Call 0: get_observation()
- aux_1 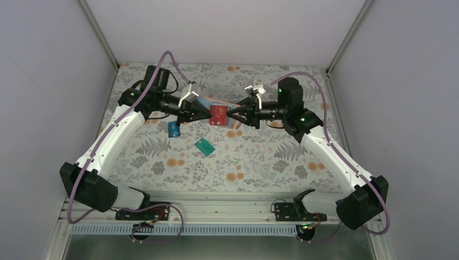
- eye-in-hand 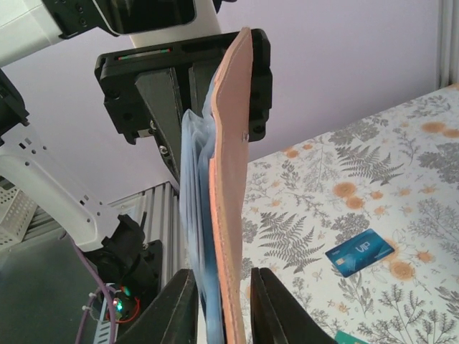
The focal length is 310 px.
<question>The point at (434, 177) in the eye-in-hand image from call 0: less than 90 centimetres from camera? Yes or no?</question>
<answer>Yes</answer>
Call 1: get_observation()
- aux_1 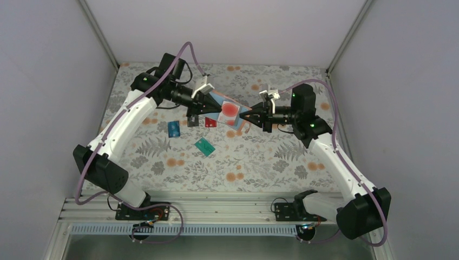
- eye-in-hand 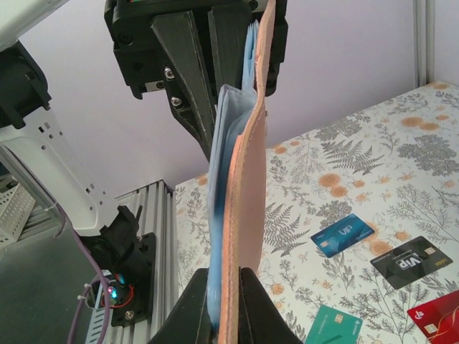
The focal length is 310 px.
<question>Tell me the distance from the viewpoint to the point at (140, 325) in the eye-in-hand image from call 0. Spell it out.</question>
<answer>Six centimetres</answer>
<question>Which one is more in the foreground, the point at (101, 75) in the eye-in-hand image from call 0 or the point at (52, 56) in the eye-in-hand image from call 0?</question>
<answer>The point at (101, 75) in the eye-in-hand image from call 0</answer>
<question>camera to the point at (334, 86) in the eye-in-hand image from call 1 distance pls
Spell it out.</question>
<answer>Seventy-seven centimetres</answer>
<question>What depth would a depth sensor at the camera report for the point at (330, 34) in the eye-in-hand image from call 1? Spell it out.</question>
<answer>Seventy-one centimetres</answer>
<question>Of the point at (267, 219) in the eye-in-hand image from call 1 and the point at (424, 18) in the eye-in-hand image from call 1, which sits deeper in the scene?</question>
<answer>The point at (424, 18) in the eye-in-hand image from call 1</answer>
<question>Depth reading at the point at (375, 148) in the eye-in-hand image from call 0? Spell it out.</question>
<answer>Sixty-four centimetres</answer>
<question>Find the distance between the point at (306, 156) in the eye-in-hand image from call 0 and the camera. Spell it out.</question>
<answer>Seventy centimetres</answer>
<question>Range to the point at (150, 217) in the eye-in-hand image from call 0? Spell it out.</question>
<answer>Seventy-two centimetres</answer>
